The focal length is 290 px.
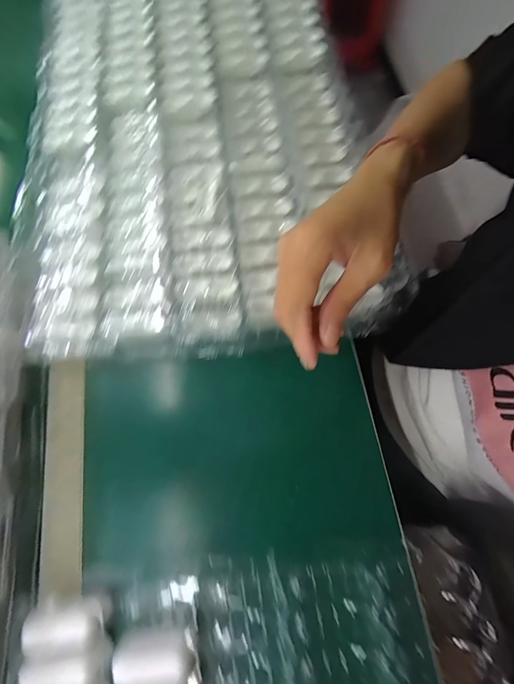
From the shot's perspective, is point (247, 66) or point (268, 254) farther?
point (247, 66)

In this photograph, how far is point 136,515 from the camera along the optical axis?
11.23 inches

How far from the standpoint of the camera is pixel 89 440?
307mm

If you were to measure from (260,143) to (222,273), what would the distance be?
0.184 meters

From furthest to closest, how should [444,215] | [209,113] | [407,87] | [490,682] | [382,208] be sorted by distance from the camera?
1. [407,87]
2. [444,215]
3. [209,113]
4. [490,682]
5. [382,208]

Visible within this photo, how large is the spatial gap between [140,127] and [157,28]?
0.156 meters

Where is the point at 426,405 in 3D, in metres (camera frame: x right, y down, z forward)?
(0.200, 0.074, 0.357)

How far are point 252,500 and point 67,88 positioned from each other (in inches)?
22.02

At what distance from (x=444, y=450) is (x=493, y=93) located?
1.108 feet

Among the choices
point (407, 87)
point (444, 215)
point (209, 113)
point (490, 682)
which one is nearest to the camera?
point (490, 682)

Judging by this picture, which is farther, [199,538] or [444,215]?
[444,215]

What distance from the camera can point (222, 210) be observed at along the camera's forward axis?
0.311 metres

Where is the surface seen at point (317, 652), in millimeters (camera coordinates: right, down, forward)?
(49, 256, 255)

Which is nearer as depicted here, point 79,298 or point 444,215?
point 79,298

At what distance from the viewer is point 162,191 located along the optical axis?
330 mm

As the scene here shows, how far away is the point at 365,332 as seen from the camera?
320mm

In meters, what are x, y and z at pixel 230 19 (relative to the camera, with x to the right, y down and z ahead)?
(-0.038, -0.459, 0.385)

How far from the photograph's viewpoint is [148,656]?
23.9 cm

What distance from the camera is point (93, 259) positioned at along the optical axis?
0.316 metres

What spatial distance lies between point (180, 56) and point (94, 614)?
63.6 centimetres

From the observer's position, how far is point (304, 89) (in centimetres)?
37.5

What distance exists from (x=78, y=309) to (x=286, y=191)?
0.875 ft

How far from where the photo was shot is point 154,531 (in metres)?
0.279
